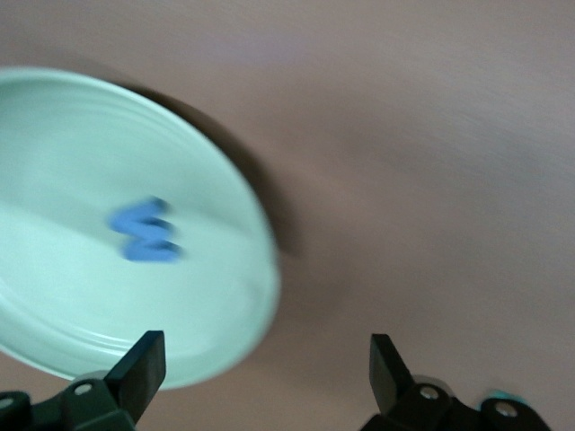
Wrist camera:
claw tip to the mint green plate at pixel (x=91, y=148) distance: 13.7 cm
